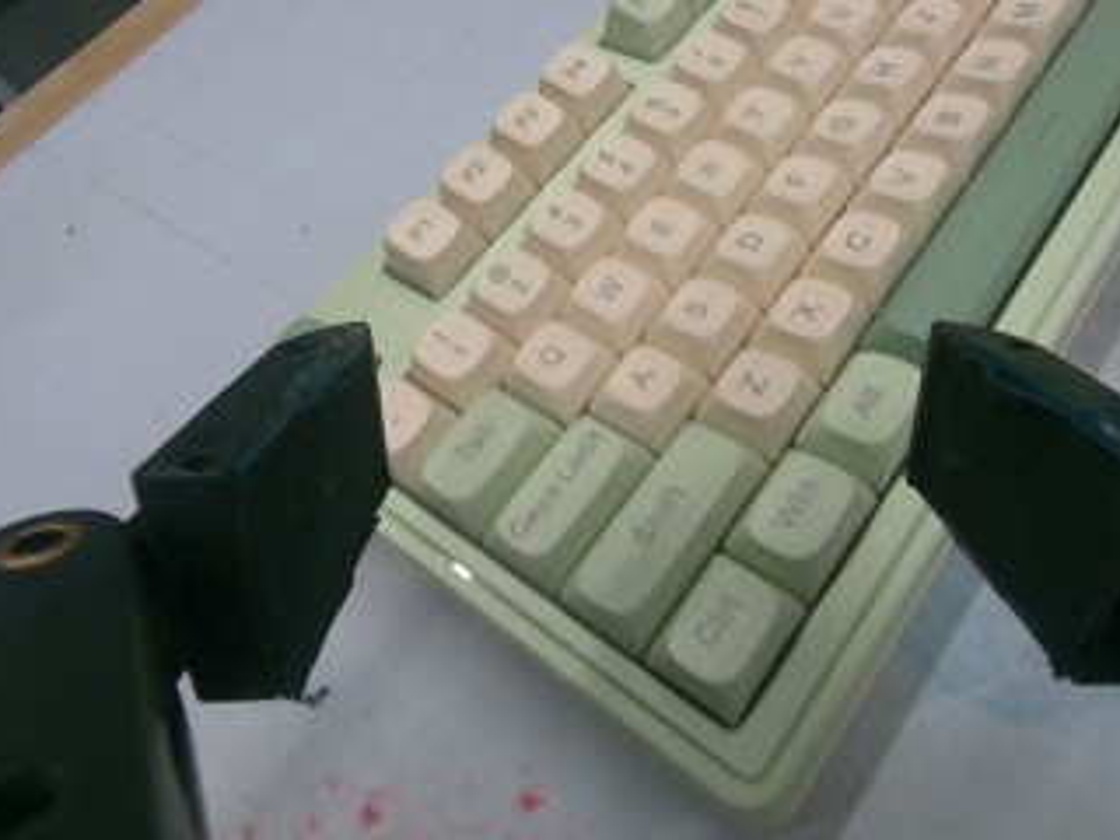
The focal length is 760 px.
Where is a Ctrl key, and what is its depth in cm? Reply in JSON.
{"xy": [736, 621], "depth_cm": 11.9}
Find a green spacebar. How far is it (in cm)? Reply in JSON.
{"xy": [967, 271], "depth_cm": 14.2}
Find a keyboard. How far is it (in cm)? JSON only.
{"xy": [782, 180], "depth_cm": 16.1}
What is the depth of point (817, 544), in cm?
12.2
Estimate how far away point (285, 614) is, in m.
0.078
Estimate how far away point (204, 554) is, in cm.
7.3
